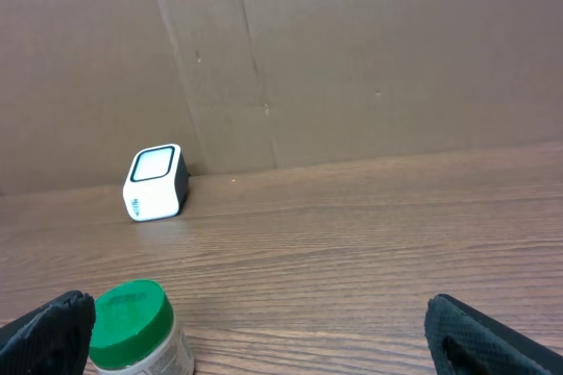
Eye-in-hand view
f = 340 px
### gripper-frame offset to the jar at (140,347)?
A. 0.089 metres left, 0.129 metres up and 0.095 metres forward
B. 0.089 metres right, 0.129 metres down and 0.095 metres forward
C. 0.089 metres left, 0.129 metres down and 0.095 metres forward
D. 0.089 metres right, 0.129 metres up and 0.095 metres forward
C

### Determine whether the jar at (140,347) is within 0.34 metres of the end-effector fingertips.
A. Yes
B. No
A

